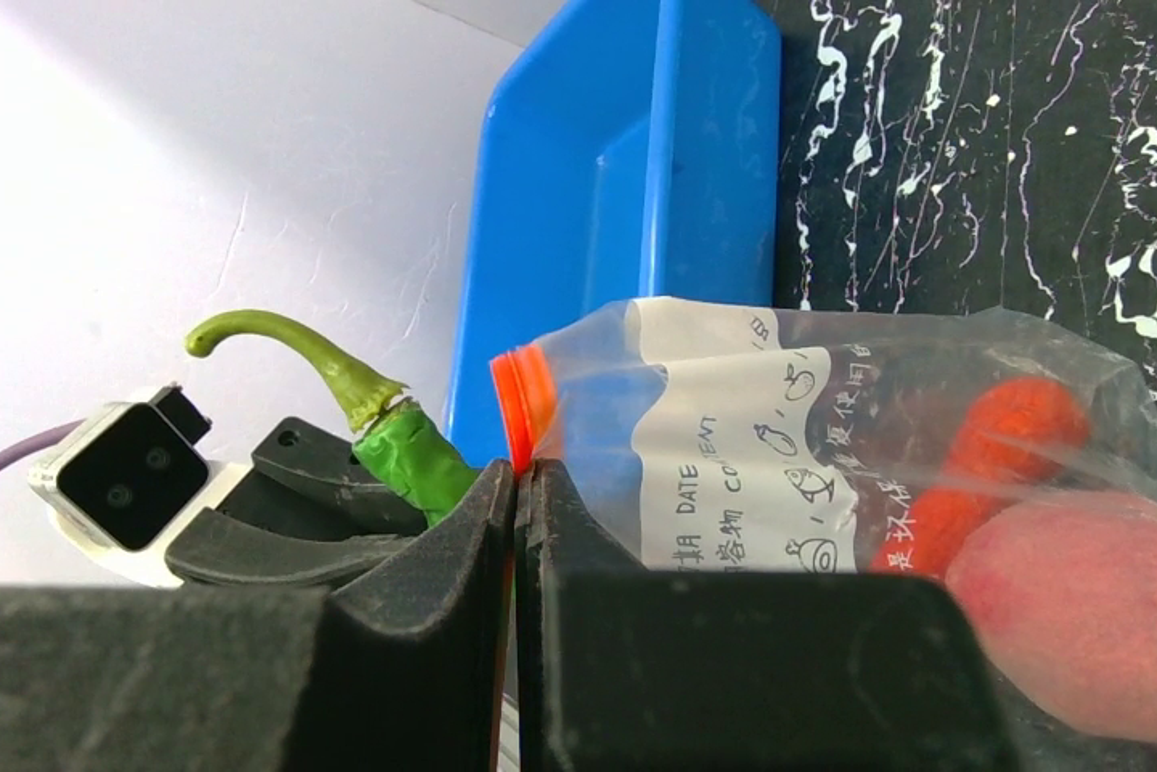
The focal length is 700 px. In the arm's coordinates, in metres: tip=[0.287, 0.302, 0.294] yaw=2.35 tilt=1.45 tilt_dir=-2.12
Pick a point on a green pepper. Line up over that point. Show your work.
Green pepper: pixel (408, 457)
Where the gripper would land: (670, 496)
Offset right in the picture ≈ -0.031 m
Offset up in the picture ≈ 0.011 m
Picture right, in the arm's axes = (cos(yaw), sin(yaw)) = (cos(2.35), sin(2.35)) = (-0.703, 0.711)
Picture up, in the arm's axes = (-sin(yaw), cos(yaw)) = (-0.711, -0.703)
Move = offset right · picture right + offset up · picture up = -0.031 · (-0.703, 0.711) + 0.011 · (-0.711, -0.703) = (0.014, -0.030) m
Target = tip + move = (0.287, 0.302) + (0.014, -0.030) = (0.301, 0.272) m
Length of the move = √(0.014² + (-0.030)²) = 0.033 m
Lined up to begin with (within 0.02 m)? 0.033 ≥ 0.02, so no
